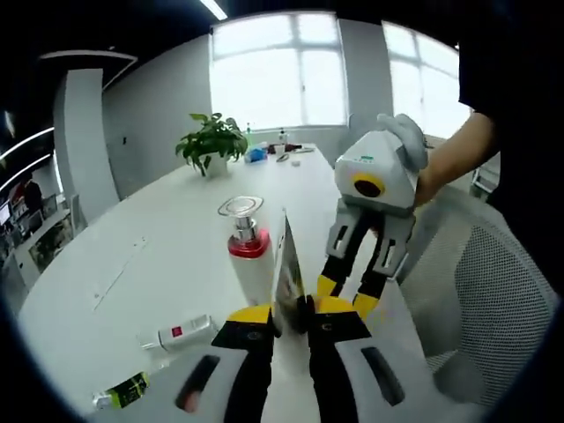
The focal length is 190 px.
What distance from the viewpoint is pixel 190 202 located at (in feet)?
2.105

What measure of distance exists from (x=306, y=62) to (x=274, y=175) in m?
2.073

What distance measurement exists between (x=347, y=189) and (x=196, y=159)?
88.7 cm

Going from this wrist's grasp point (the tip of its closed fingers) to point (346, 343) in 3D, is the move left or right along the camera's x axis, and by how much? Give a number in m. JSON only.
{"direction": "right", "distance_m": 0.026}

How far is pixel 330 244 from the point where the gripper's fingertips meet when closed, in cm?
8.1

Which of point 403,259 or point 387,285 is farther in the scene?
point 387,285

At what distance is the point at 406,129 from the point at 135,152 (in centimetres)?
359.8

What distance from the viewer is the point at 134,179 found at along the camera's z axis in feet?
8.279

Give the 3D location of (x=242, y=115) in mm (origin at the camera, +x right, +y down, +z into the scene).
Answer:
(-583, -1283, 2226)

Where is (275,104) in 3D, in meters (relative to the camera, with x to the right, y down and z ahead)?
(-0.143, -1.397, 2.151)

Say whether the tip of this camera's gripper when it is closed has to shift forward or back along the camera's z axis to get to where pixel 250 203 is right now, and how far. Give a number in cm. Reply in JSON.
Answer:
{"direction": "forward", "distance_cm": 5.1}

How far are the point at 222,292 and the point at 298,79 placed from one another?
251.7 centimetres

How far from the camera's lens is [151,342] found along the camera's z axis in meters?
0.152

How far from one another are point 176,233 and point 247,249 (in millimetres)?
380

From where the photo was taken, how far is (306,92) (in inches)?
81.22

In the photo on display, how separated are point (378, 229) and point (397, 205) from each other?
2.13 inches

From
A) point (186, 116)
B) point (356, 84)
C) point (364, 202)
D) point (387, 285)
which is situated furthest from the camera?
point (186, 116)

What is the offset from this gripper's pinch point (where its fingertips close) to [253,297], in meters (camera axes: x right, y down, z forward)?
(-0.036, 0.050, 0.077)

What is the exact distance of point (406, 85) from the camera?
1812 millimetres

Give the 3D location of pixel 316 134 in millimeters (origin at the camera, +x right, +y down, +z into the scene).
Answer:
(397, -1012, 2280)

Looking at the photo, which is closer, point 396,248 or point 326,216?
point 396,248

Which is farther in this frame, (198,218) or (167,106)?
(167,106)

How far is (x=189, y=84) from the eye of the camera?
1922 mm

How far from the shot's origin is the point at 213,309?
24.4 cm

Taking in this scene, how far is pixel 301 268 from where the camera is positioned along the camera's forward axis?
1.049ft

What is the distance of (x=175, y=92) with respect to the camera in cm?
195.4

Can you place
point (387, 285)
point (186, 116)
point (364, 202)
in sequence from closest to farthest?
point (364, 202) < point (387, 285) < point (186, 116)
